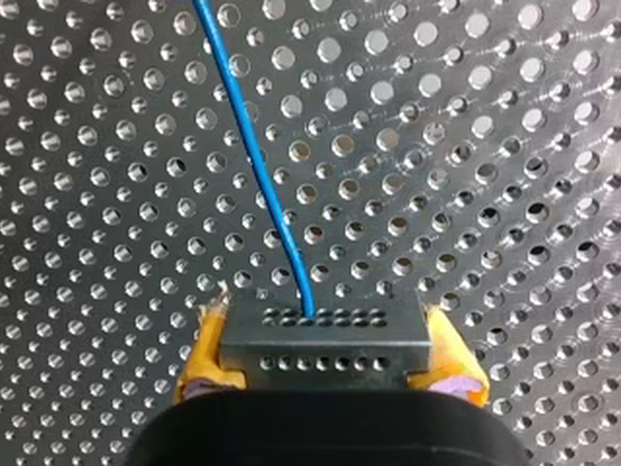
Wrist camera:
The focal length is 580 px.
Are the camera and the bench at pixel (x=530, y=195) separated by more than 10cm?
Yes.
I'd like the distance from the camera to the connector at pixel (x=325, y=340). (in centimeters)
11.2cm.
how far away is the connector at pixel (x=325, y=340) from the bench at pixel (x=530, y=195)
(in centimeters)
The distance is about 17.3cm.
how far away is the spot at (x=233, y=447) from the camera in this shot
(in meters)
That's 0.074m.
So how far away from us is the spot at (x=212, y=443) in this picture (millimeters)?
That's 75mm.
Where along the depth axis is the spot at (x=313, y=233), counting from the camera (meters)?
0.280m.
